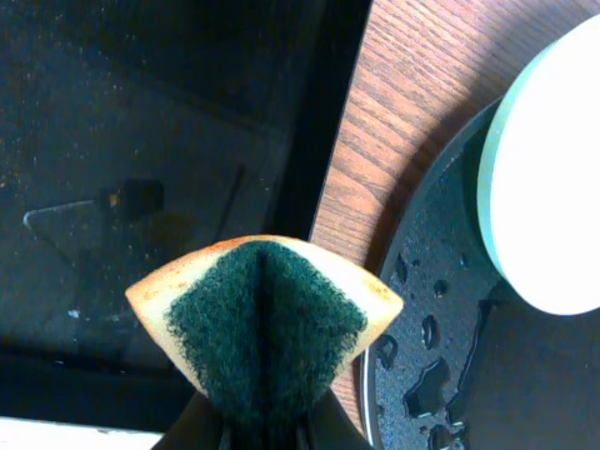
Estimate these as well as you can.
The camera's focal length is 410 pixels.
1. Find the true width of the sponge. [inches]
Roughly 1.4 inches.
2. Looking at this photo, what's the depth of the wet round tray (inches)?
Roughly 10.8 inches.
3. the depth at the sponge (inches)?
Roughly 2.9 inches.
